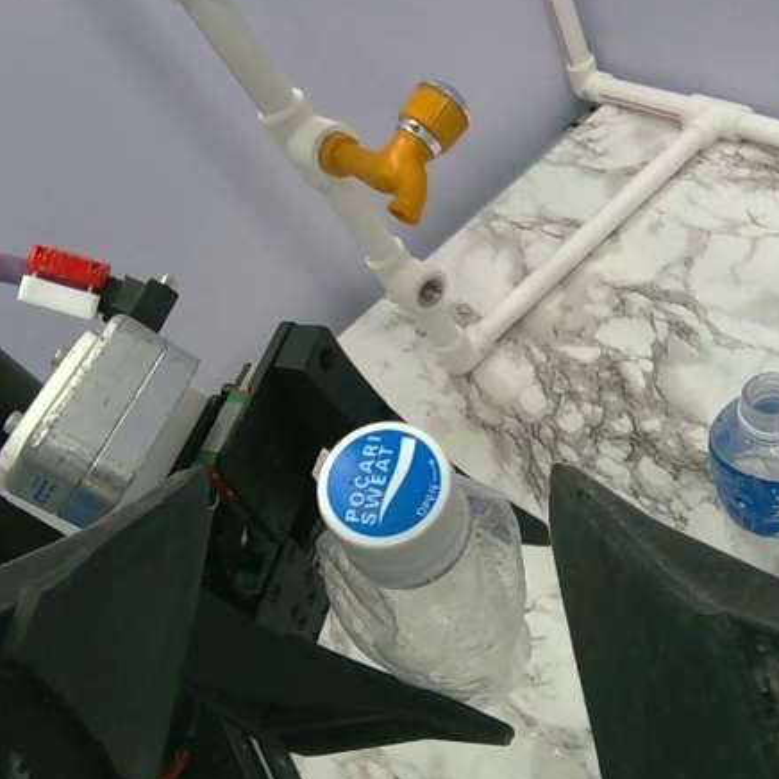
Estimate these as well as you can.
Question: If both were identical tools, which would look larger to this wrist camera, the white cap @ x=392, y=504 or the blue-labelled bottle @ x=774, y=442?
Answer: the white cap

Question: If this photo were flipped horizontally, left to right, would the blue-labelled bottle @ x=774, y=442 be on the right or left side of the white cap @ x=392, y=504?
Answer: left

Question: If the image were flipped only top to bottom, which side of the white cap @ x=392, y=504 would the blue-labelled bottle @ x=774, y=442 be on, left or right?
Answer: right

